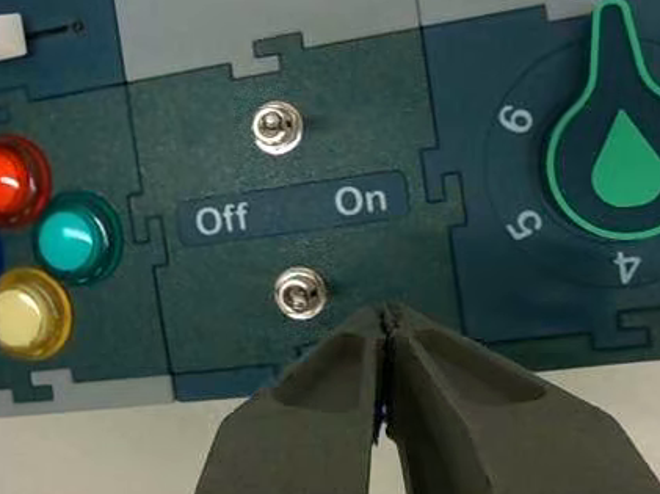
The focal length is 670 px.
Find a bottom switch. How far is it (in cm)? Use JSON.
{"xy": [300, 297], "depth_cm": 21.4}
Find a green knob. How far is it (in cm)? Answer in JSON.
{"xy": [626, 140], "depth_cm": 17.6}
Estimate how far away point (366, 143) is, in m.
0.210
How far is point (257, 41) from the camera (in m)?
0.214
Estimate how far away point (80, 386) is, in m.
0.232
